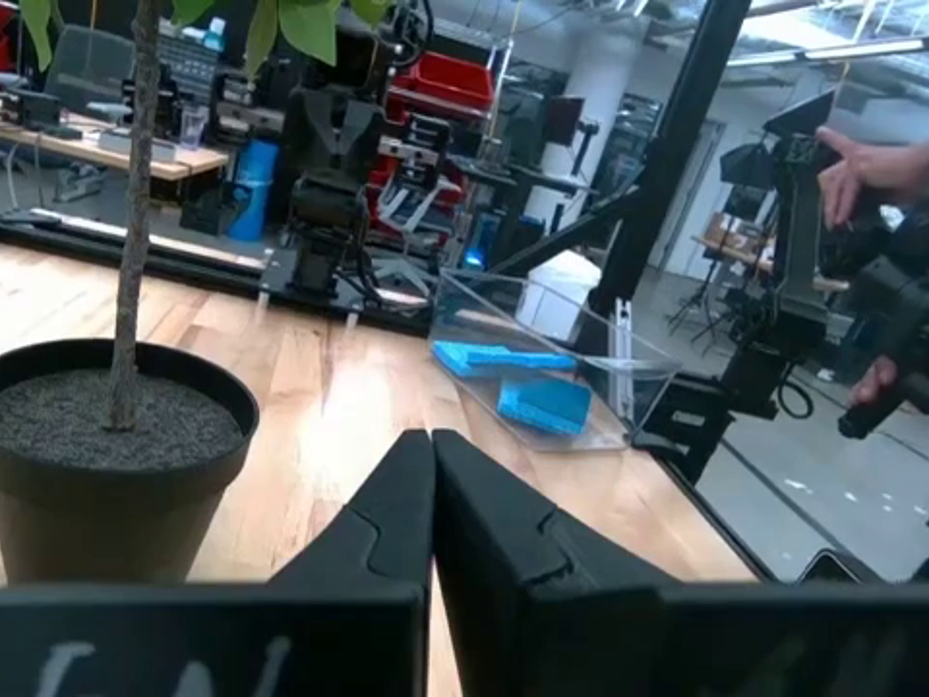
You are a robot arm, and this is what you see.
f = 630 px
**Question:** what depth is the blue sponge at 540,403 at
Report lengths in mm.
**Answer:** 605 mm.

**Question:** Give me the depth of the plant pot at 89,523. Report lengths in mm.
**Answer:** 235 mm.

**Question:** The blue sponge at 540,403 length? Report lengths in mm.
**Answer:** 82 mm.

